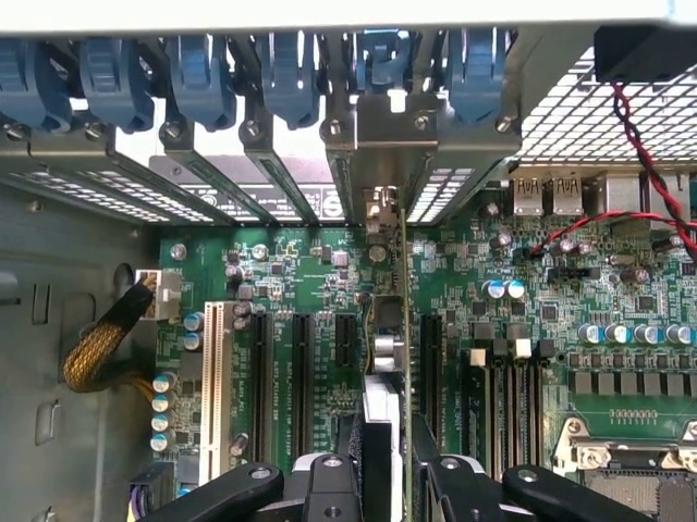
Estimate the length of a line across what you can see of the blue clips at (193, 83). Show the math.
Physical span ≈ 1.2 cm
Edge pixels: (173, 87), (227, 77)
Span in the image = √((227 - 173)² + (87 - 77)²) = 55 px
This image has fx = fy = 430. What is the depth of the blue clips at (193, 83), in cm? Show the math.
Distance = focal length · physical span / span in the image = 430 · 1.2 / 55 = 9.4 cm
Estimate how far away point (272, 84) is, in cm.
9.2
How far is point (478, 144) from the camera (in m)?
0.103
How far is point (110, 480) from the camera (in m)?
0.188
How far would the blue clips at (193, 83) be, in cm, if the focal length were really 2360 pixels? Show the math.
Distance = focal length · physical span / span in the image = 2360 · 1.2 / 55 = 51.5 cm
